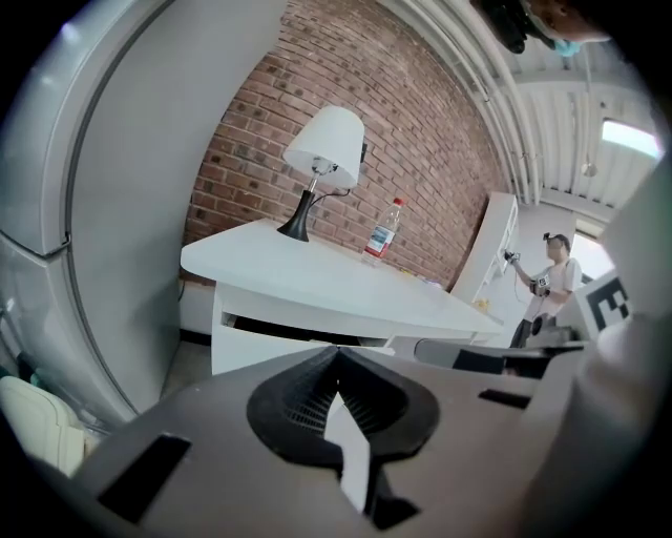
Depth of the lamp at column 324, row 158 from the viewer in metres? 0.31 m
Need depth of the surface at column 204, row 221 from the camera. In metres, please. 0.55 m
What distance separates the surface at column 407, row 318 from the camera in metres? 0.20 m
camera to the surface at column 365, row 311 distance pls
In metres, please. 0.18 m
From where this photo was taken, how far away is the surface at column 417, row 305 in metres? 0.30 m
